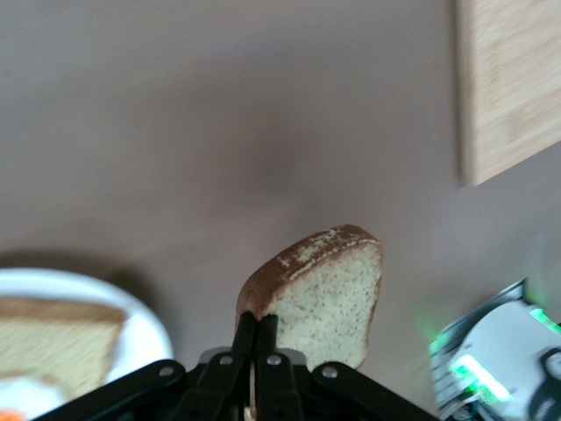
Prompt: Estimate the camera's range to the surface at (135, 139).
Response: about 25.0 cm

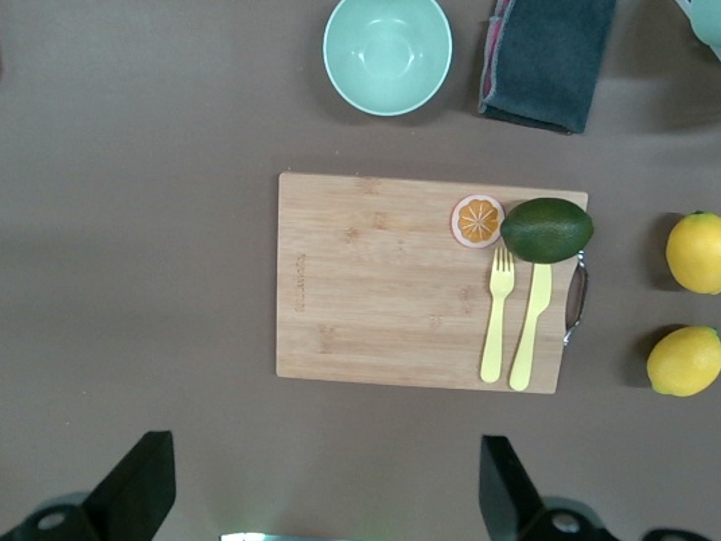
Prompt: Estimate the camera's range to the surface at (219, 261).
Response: about 59.4 cm

